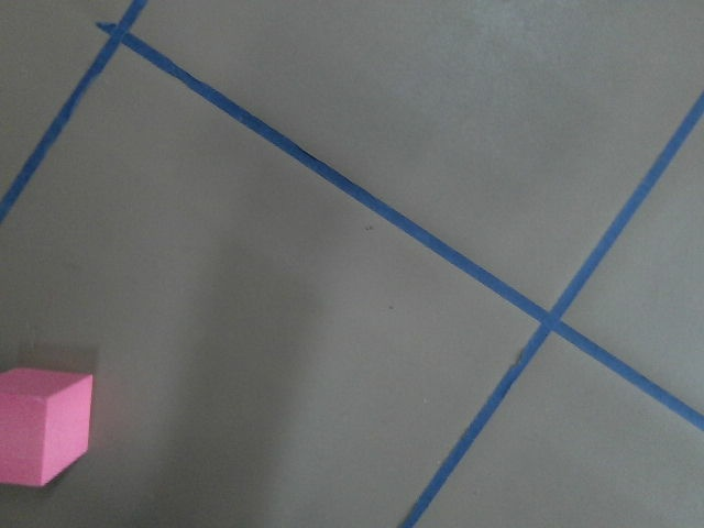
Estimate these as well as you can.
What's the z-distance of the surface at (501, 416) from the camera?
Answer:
About 0.400 metres.
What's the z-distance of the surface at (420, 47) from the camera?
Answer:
About 0.388 metres.
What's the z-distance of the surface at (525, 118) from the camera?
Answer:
About 0.391 metres.
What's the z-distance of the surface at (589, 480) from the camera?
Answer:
About 0.403 metres.
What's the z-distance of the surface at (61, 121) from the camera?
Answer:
About 0.388 metres.
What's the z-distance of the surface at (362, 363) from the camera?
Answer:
About 0.397 metres.
